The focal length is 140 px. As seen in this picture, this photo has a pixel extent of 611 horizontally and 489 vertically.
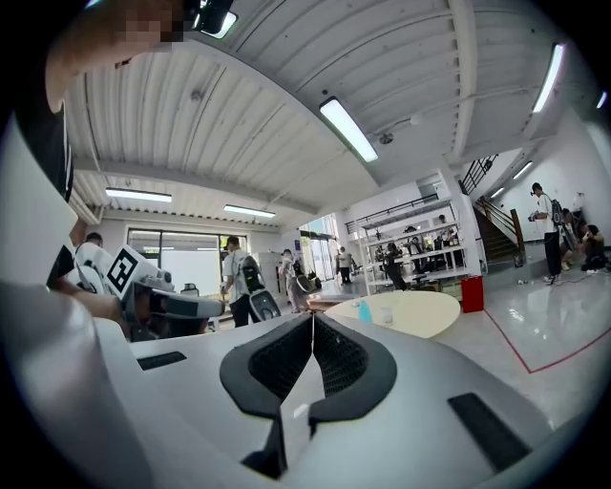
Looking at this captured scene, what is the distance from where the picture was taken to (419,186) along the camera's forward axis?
686.3cm

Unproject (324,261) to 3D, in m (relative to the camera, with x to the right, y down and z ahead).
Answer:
(0.527, 0.740, 6.196)

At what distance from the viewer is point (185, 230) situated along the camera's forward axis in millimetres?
3324

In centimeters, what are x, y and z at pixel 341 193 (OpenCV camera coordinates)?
(75.7, -131.1, 357.5)

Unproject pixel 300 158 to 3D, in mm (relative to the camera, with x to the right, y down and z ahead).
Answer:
(-194, -1424, 2177)

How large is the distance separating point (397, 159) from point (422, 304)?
280.6 cm

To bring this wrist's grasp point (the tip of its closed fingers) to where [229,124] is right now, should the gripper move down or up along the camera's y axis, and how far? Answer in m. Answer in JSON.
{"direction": "up", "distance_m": 1.499}

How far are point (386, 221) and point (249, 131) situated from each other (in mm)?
2876

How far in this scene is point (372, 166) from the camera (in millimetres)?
2618

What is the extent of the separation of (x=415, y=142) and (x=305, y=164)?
204.2cm

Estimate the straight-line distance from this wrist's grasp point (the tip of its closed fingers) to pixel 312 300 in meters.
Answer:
4.354

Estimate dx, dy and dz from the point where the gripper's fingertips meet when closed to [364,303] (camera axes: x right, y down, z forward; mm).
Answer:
(331, 314, 725)

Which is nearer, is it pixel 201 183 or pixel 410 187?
pixel 201 183

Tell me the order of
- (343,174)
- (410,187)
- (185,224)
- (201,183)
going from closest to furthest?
1. (201,183)
2. (343,174)
3. (185,224)
4. (410,187)

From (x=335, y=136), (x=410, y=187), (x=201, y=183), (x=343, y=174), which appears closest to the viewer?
(x=335, y=136)

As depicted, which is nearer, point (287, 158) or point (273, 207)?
point (287, 158)

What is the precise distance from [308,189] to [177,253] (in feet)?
13.188

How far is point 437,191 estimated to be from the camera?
6101 millimetres

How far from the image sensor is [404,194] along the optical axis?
7139 millimetres

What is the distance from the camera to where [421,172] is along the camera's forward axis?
8.202 feet

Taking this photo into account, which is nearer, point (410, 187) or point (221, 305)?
point (221, 305)

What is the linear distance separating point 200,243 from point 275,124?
3947 millimetres

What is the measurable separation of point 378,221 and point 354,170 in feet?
3.728

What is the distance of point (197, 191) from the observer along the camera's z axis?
239.9 cm

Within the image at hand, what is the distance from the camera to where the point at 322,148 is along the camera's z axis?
79.60 inches

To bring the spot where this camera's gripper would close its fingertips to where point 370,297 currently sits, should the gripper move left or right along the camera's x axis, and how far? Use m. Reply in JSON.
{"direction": "right", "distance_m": 0.621}

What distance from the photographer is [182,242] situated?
3.346 metres
